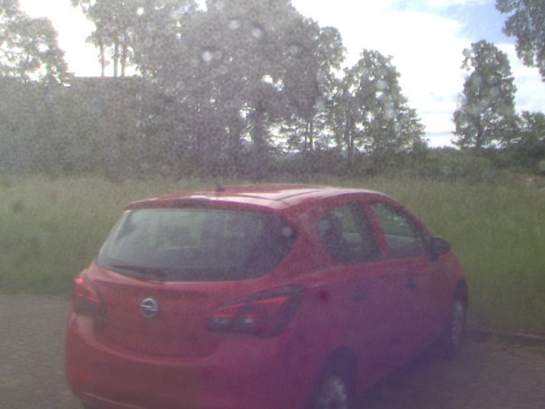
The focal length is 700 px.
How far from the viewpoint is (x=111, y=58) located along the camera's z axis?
2190 inches

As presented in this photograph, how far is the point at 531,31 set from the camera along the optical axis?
45.7 metres

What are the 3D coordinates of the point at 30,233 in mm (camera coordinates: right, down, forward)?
(-3950, 459, 11349)

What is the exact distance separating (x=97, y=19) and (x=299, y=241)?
47.0 m

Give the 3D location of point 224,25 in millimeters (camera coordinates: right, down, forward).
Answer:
(-3593, -12972, 51627)

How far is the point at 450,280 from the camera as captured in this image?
221 inches

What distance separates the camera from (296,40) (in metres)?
50.8

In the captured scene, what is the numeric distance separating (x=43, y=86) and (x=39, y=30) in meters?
6.81

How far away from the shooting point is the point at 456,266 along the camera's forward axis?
5979 millimetres

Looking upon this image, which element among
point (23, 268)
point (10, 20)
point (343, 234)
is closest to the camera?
point (343, 234)

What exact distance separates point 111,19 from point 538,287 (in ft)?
144

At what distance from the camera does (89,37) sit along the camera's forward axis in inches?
2163

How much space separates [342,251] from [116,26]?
47167 millimetres

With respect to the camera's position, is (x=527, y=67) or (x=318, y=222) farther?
(x=527, y=67)

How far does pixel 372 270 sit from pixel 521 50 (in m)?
44.5

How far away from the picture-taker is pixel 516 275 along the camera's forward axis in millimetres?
7542

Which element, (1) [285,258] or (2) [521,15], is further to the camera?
(2) [521,15]

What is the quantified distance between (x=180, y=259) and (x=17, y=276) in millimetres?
6566

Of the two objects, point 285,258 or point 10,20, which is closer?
point 285,258

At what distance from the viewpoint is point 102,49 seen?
5488cm

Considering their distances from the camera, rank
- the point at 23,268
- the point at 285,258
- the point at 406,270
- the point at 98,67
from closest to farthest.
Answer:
the point at 285,258, the point at 406,270, the point at 23,268, the point at 98,67

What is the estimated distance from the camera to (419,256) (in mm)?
5302

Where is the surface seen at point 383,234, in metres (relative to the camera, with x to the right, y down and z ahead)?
(0.74, 0.19, 4.68)
